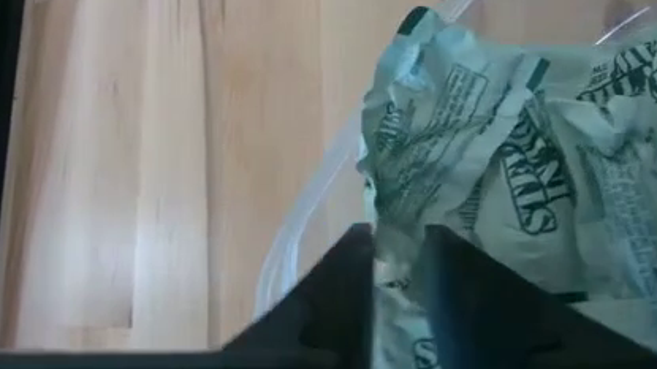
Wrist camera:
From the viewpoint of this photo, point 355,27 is 16.9 centimetres away.
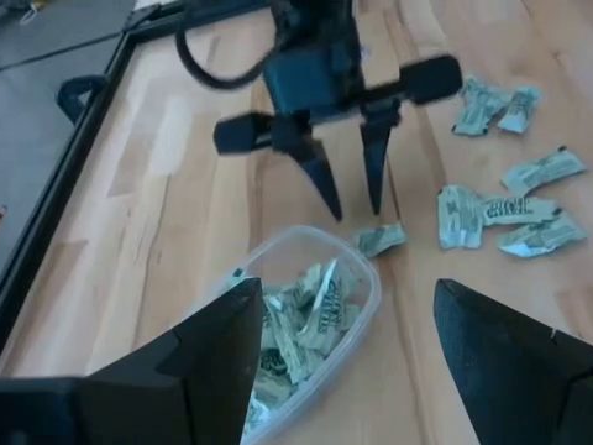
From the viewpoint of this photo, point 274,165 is 39.7 centimetres away.
